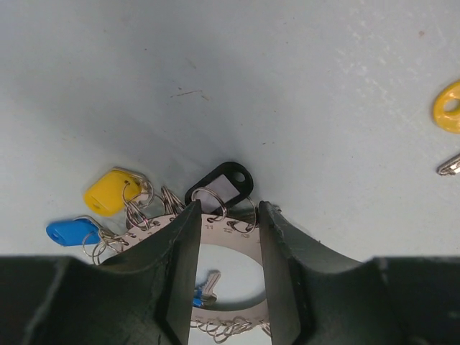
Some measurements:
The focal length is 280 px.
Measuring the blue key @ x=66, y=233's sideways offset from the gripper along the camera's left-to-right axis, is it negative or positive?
negative
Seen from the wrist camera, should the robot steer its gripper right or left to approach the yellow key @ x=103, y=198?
left
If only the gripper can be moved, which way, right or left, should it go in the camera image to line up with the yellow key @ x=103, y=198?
left
